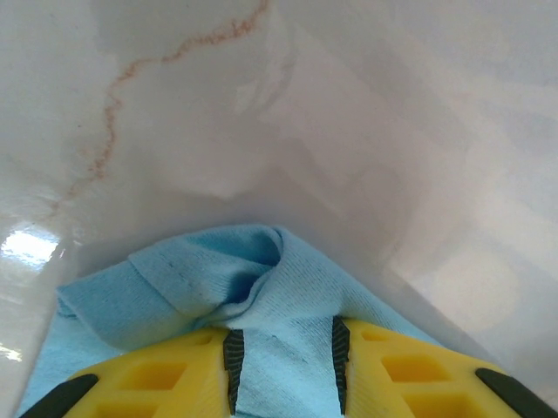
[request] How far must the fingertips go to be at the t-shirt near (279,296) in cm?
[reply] 2.0
